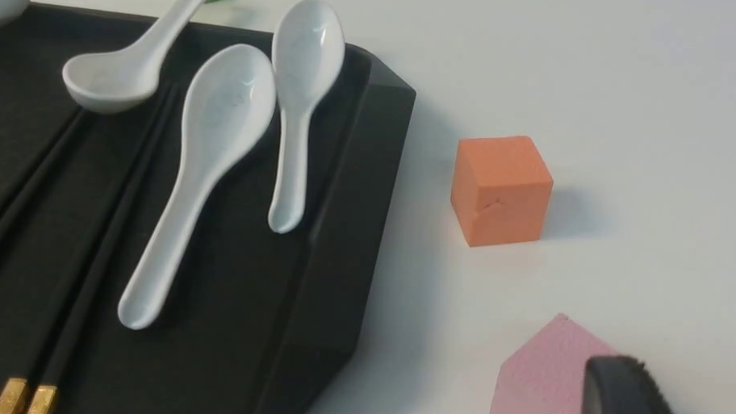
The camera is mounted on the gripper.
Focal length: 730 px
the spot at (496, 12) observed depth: 0.514 metres.
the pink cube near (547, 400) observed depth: 0.228 metres.
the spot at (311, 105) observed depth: 0.396 metres.
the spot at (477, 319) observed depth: 0.299 metres.
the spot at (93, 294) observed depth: 0.305 metres.
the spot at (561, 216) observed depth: 0.347 metres.
